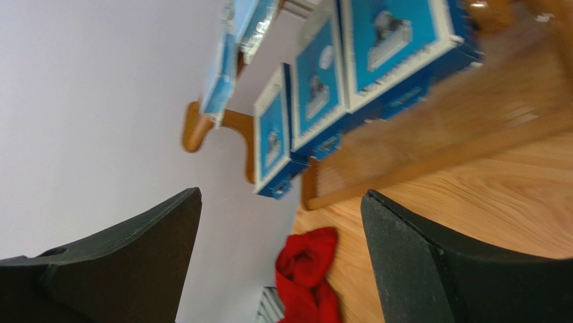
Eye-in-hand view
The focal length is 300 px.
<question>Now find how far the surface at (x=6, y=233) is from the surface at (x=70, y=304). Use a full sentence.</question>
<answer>Measured point to point, the surface at (x=70, y=304) and the surface at (x=6, y=233) are 730 mm apart.</answer>
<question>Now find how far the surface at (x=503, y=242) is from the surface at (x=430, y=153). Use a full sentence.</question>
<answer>Measured point to point, the surface at (x=430, y=153) and the surface at (x=503, y=242) are 143 mm apart.</answer>
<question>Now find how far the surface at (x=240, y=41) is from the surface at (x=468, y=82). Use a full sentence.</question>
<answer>Measured point to point, the surface at (x=468, y=82) and the surface at (x=240, y=41) are 304 mm apart.</answer>
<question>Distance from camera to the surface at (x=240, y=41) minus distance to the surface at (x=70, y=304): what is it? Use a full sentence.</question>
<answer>Relative to the surface at (x=70, y=304), the surface at (x=240, y=41) is further back by 236 mm.</answer>
